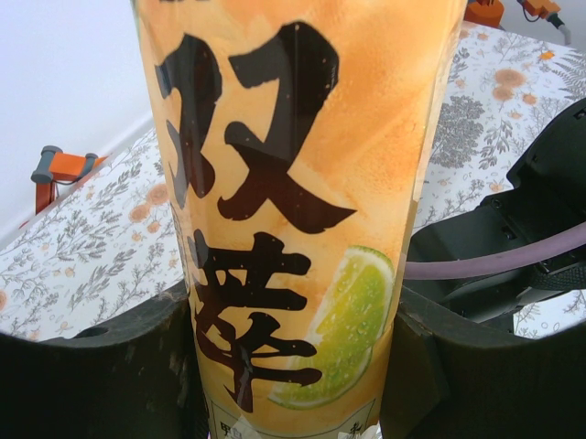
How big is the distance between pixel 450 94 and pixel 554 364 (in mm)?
626

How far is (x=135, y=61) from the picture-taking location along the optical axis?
0.59m

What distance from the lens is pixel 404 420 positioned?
3.40 inches

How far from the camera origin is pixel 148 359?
0.230ft

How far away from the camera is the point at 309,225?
6.2 centimetres

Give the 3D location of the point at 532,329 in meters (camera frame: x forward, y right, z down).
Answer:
(0.380, 0.260, 0.117)

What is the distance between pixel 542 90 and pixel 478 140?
155 millimetres

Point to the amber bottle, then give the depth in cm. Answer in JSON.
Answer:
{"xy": [293, 183], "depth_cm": 5.9}

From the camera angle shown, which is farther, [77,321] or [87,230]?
[87,230]

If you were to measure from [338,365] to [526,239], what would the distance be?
0.16m

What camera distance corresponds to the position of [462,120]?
1.795 feet

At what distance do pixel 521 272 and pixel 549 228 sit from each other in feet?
0.10

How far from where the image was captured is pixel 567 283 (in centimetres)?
19.4

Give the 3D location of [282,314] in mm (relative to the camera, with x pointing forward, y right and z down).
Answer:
(71, -1, 19)

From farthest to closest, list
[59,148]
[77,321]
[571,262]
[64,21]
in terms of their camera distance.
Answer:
[59,148], [64,21], [77,321], [571,262]

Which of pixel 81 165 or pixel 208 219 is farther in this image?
pixel 81 165

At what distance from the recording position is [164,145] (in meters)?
0.07

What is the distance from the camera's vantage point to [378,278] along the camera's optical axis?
73 mm
